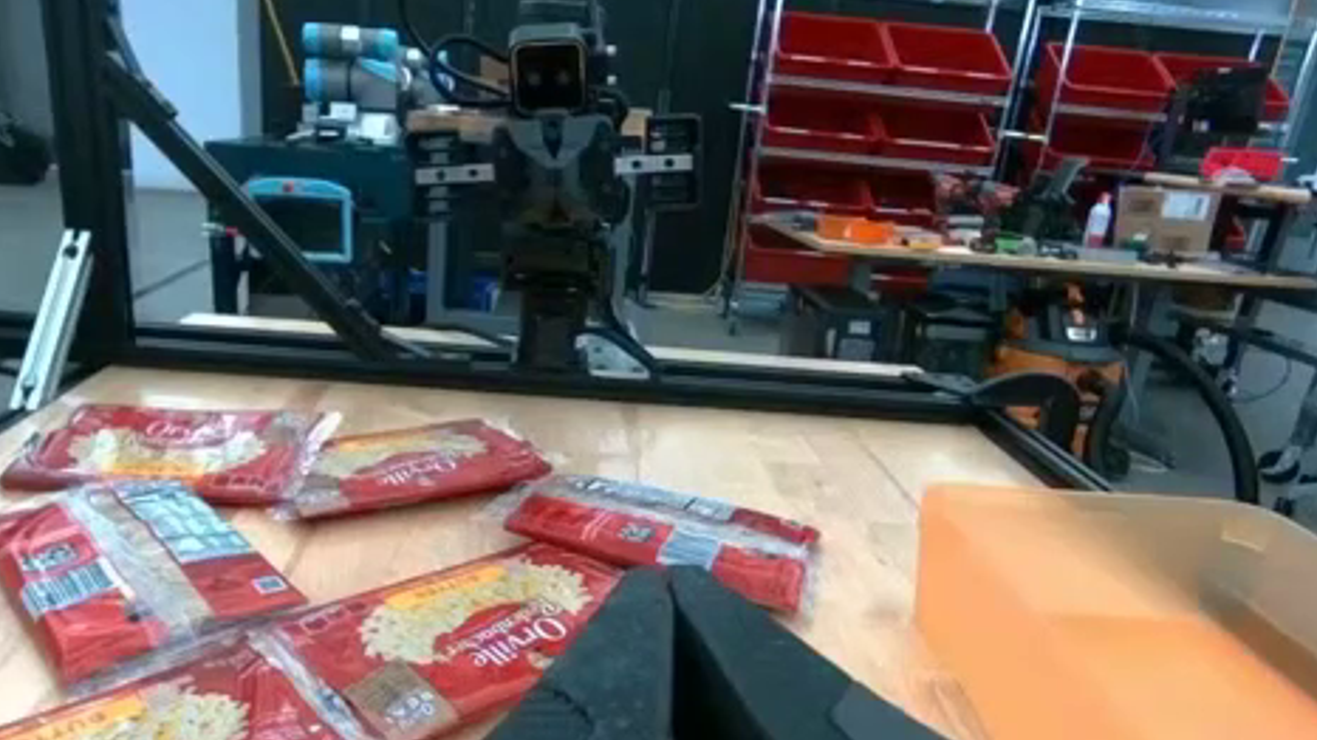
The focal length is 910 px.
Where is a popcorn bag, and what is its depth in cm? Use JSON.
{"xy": [230, 453], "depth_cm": 55.6}
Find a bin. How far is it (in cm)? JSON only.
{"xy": [1182, 653], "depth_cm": 45.1}
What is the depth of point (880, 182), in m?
3.78
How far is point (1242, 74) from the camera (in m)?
3.44
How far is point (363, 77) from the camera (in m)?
2.67
